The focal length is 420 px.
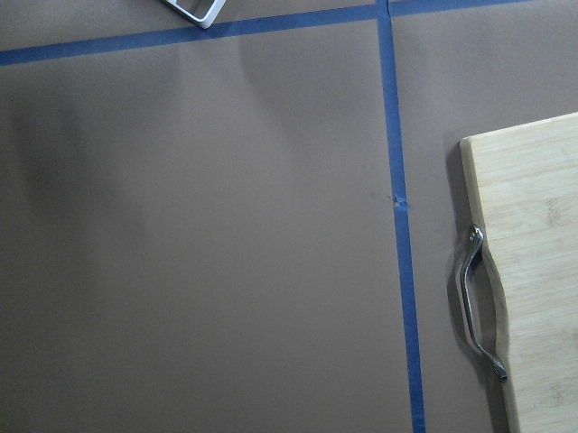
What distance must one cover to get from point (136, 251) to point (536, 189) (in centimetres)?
28.4

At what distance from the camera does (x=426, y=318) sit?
0.309 metres

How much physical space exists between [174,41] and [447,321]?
280mm

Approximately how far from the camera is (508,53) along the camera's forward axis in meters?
0.292

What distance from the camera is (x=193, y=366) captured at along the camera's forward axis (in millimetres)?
312

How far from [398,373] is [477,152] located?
0.170 m

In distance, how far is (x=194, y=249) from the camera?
30.5 cm

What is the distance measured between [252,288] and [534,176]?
0.211m

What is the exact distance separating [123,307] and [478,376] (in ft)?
0.879

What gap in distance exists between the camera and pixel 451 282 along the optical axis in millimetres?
307

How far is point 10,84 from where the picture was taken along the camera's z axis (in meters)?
0.296

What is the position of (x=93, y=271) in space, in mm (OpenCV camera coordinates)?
(-143, 38, 306)

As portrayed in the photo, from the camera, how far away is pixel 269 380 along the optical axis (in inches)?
12.33

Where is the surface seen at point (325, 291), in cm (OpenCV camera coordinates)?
(2.6, 5.4, 30.8)

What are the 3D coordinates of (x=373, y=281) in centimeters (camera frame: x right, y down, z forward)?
(6.1, 4.6, 30.7)

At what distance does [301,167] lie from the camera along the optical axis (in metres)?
0.301

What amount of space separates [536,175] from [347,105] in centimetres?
13.8

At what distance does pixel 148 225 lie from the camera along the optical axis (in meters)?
0.304

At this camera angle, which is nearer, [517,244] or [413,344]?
[517,244]
